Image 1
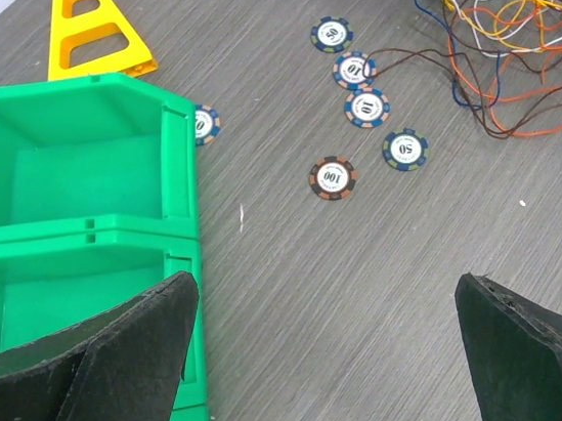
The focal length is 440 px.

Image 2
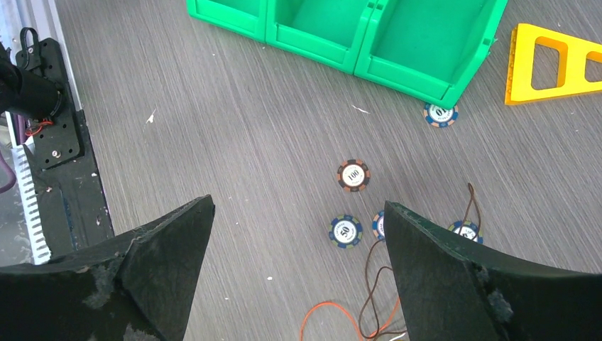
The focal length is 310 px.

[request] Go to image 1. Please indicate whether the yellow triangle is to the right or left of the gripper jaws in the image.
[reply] left
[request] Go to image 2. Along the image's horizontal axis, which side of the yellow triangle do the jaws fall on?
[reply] left
